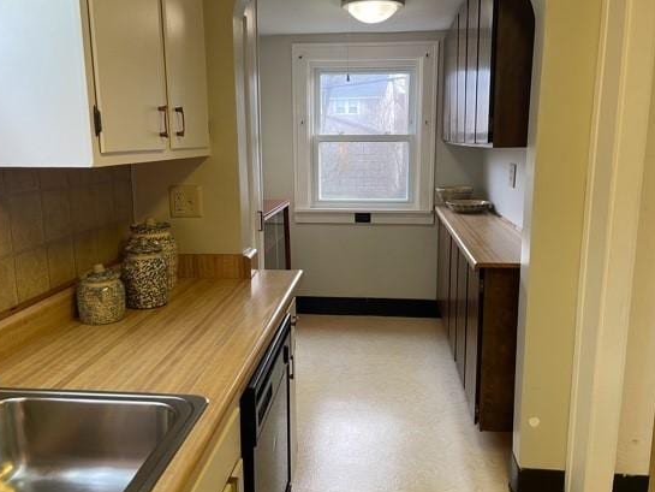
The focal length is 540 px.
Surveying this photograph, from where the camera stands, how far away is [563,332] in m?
1.98

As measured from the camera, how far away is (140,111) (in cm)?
135

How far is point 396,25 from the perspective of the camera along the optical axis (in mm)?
3802

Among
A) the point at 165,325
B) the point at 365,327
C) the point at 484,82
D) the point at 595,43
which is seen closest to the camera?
the point at 165,325

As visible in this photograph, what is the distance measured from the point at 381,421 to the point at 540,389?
95 centimetres

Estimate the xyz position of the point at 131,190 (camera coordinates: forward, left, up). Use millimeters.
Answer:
(2017, 726, 205)

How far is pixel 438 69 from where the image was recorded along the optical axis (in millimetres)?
4032

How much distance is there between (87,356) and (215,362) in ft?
1.04

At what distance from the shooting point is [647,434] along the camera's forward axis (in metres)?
2.02

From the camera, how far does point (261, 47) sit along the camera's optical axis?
417 centimetres

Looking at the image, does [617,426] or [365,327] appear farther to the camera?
[365,327]

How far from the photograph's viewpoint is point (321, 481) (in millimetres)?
2251

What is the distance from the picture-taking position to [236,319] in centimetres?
156

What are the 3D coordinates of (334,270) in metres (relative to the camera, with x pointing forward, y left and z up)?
(4.37, -0.06, -0.19)

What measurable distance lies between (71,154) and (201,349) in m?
0.54

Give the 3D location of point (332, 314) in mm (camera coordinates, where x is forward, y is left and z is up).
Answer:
(4423, -39, -558)

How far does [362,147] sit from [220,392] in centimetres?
336

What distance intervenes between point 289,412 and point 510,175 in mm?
2004

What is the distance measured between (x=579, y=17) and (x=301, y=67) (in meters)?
2.64

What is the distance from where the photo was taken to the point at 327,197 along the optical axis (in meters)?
4.35

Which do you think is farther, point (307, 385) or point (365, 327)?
point (365, 327)

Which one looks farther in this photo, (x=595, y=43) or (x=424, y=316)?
(x=424, y=316)

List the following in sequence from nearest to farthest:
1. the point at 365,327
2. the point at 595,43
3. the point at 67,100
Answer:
the point at 67,100 < the point at 595,43 < the point at 365,327
